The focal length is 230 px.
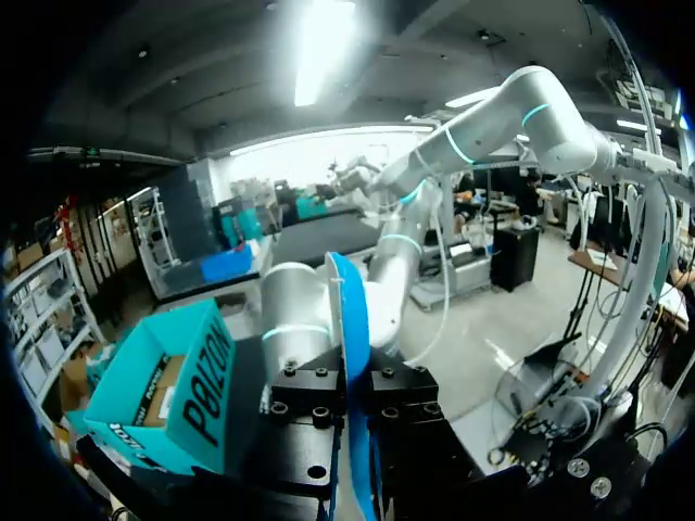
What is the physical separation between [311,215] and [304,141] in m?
3.79

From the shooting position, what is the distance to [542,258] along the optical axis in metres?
2.26

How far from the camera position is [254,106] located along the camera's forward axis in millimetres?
4024

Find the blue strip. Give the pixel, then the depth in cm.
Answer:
[354,358], 9.7 cm

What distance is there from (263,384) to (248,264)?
100.1 centimetres

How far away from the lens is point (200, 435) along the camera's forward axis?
0.736ft

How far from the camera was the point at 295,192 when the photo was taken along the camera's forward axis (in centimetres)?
558.2

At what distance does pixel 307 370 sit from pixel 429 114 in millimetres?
6743

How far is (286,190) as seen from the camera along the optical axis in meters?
5.63

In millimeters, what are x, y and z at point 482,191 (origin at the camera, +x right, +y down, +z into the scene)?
(1318, -784, 2012)

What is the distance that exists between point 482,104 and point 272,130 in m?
6.06

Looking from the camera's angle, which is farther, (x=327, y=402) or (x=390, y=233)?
(x=390, y=233)

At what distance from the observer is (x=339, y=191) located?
1361 millimetres

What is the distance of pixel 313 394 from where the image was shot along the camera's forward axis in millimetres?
72

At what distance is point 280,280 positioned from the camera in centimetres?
33.4

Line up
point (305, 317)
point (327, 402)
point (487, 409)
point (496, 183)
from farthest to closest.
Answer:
point (496, 183), point (487, 409), point (305, 317), point (327, 402)

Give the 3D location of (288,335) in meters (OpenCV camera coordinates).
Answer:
(-0.085, 0.087, 0.277)

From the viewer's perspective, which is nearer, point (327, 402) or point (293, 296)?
point (327, 402)
